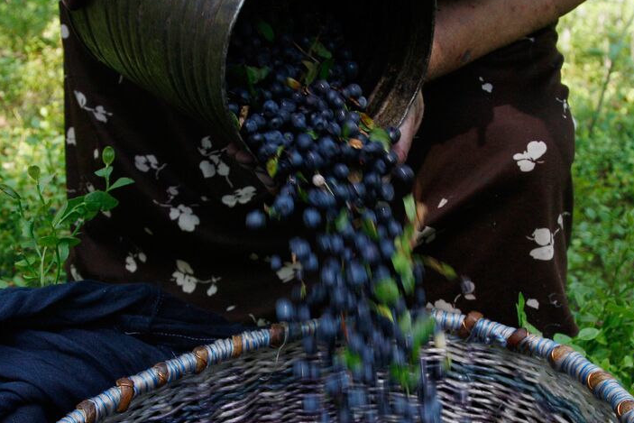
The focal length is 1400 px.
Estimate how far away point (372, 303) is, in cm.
98.6
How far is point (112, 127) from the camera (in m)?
1.305
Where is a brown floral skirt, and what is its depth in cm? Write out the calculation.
Location: (451, 157)
Endpoints: (68, 189), (570, 189)
Apparent size = 570 - 68 = 502 px
Physical size ≈ 45.9 cm
Depth = focal length × physical size / apparent size = 1400 × 45.9 / 502 = 128.0 cm
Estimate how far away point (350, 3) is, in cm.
112.4
